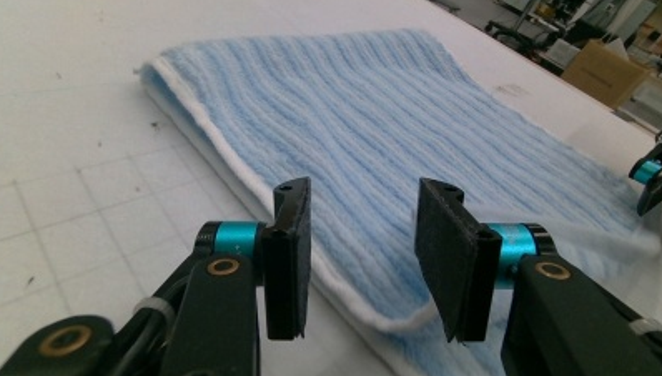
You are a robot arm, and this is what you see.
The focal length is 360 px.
Q: Tell me the distance from the viewpoint to pixel (273, 95). Answer in millimeters.
A: 215 millimetres
Q: Tell me the distance from the viewpoint to pixel (639, 207). Answer in millimeters.
A: 236 millimetres
Q: Tell me the distance from the viewpoint to the towel located at (376, 117). Answer in millimeters.
A: 236 millimetres
Q: Tell me the distance from the viewpoint to pixel (291, 306). Answer in millimeters.
A: 75 millimetres
Q: Tell me the distance from the viewpoint to pixel (607, 54). Answer in millimeters.
A: 2414 millimetres
